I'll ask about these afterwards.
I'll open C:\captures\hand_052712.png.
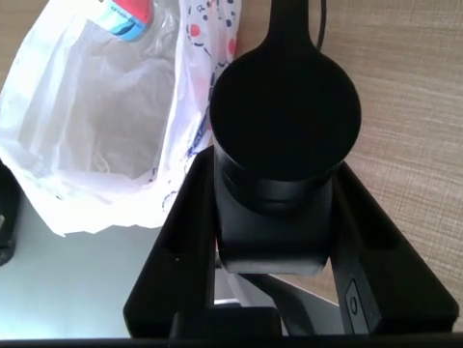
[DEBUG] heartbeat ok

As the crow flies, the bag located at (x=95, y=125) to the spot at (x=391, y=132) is 38.2 centimetres.
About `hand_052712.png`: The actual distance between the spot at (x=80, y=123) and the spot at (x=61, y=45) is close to 10.5 centimetres.
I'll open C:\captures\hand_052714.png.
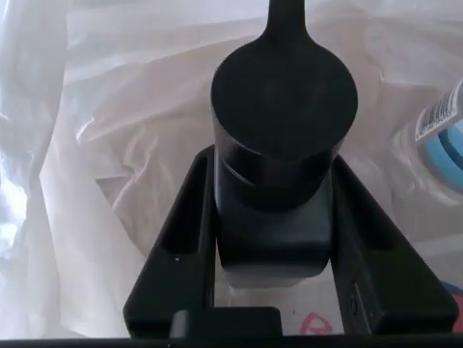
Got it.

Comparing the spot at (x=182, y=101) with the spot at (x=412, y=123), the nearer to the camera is the spot at (x=412, y=123).
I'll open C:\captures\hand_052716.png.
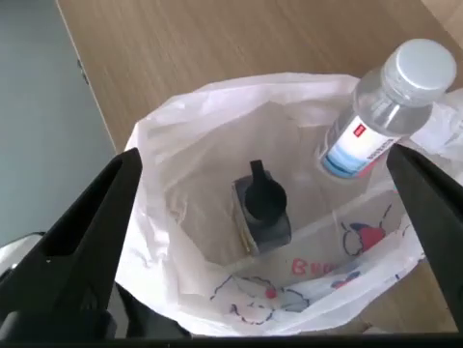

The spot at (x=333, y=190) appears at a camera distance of 37.4 centimetres.
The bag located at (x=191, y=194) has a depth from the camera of 37.4 centimetres.
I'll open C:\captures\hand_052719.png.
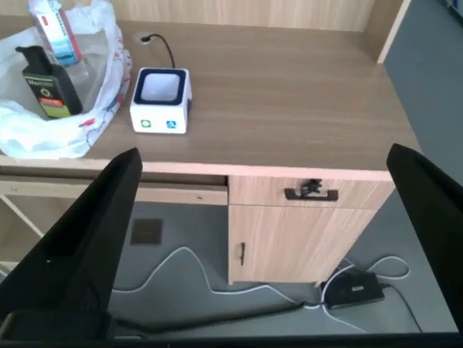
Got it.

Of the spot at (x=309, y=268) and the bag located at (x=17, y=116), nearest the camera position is the bag located at (x=17, y=116).
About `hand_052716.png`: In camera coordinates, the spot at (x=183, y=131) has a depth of 35.1 centimetres.
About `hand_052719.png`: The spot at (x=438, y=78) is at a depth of 191.7 centimetres.
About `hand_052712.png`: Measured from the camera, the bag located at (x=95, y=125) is 45.1 centimetres away.
